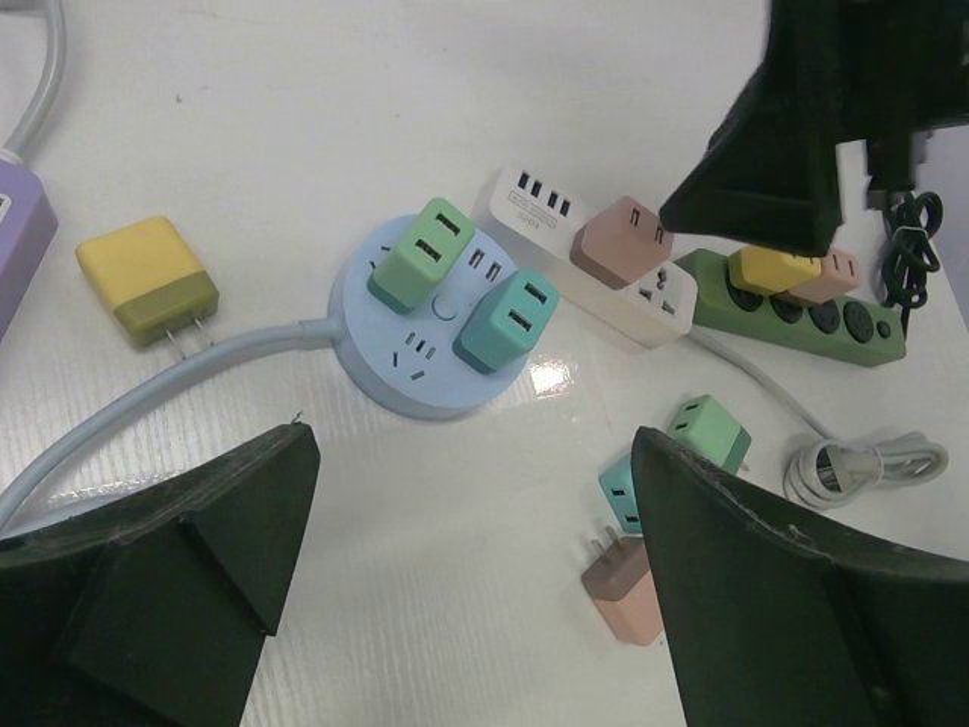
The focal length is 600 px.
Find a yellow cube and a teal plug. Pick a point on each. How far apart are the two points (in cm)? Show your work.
Yellow cube: pixel (762, 271), depth ~ 39.6 cm
Teal plug: pixel (506, 324), depth ~ 26.8 cm
Gap across the image ~ 18.1 cm
Depth gap = 39.6 - 26.8 = 12.8 cm
Total distance = sqrt(gap across the image**2 + depth gap**2) = sqrt(18.1**2 + 12.8**2) = 22.2 cm
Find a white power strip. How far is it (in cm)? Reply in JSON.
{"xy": [533, 218], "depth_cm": 34.9}
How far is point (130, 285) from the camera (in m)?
0.244
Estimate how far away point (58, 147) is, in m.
0.269
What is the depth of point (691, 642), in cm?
10.3
